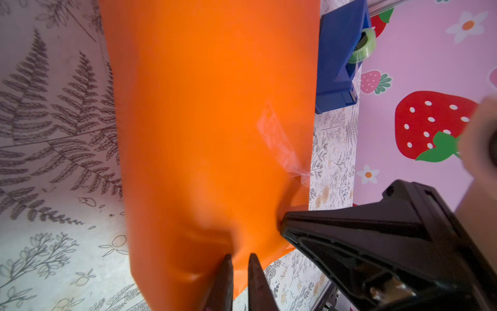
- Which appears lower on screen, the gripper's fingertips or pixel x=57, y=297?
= pixel x=57, y=297
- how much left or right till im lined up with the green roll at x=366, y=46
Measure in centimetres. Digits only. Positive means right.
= +19.9
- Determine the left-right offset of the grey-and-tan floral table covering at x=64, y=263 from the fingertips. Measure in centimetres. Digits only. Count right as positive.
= -10.8
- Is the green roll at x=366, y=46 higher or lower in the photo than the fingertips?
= higher
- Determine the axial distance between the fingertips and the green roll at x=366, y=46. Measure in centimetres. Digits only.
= 25.3
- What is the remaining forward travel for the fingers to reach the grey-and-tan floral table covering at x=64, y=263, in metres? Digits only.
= 0.010
